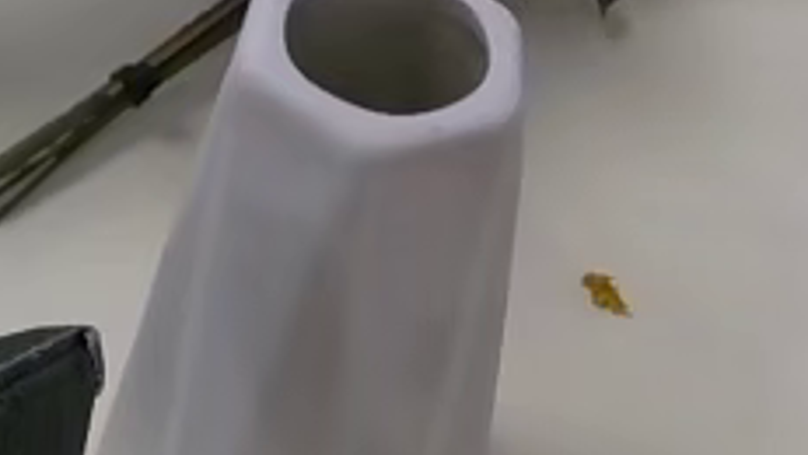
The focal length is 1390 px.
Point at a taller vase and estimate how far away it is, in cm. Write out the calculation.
Pixel: (302, 411)
Opposite edges: (151, 289), (502, 328)
Apparent size = sqrt((502 - 151)^2 + (328 - 289)^2) = 353 px
Real size ≈ 6.0 cm
Distance from the camera = focal length * real size / apparent size = 1390 * 6.0 / 353 = 23.6 cm
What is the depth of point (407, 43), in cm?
21.4
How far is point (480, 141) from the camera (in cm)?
19.5
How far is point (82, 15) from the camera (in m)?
0.393
